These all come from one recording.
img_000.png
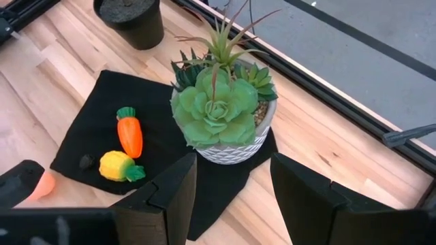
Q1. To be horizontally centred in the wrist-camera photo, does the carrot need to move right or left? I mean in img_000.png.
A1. right

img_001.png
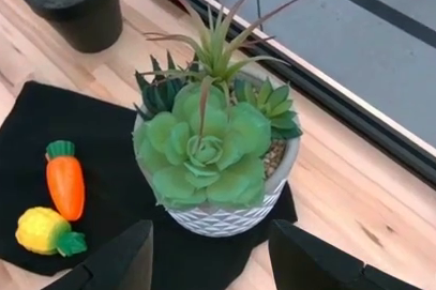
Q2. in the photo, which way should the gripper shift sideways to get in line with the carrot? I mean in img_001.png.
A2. left

